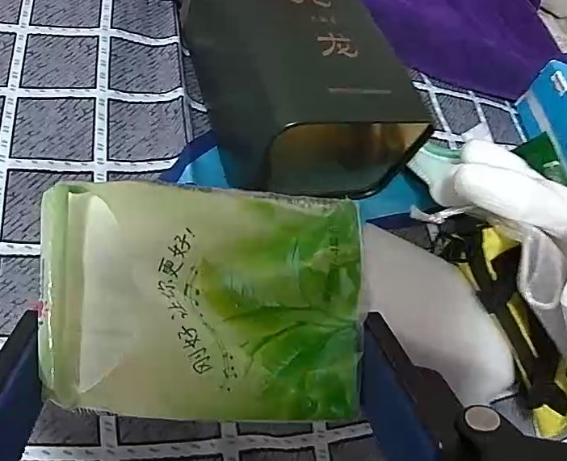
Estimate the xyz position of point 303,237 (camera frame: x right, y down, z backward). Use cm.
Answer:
(0.4, 0.2, -10.9)

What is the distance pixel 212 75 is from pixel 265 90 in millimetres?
51

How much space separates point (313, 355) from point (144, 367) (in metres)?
0.036

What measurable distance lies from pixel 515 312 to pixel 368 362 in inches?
4.31

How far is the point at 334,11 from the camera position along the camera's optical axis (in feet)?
0.691

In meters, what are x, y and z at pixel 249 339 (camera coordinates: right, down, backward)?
(-0.007, 0.023, -0.101)

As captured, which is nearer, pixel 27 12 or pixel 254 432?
pixel 254 432

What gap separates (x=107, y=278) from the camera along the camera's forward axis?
96mm

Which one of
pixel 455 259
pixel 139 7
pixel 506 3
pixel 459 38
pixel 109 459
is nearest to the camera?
pixel 109 459

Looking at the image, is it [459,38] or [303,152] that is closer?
[303,152]

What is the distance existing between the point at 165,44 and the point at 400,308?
0.174m

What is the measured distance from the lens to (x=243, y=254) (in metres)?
0.104

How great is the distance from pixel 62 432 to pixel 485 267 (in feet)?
0.564

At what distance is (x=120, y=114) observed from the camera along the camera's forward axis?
0.212 m

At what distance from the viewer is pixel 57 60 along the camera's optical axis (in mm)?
210

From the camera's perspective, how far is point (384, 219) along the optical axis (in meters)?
0.246

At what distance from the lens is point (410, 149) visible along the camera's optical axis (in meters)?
0.217

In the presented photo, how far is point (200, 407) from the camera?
0.320ft

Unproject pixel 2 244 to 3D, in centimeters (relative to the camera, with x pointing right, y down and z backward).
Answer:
(-10.6, 0.7, -16.7)

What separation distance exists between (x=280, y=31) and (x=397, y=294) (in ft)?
0.368

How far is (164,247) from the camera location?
99 mm

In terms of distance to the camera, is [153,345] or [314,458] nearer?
[153,345]

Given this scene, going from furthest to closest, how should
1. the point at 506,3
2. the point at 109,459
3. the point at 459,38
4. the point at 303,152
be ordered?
the point at 506,3
the point at 459,38
the point at 303,152
the point at 109,459
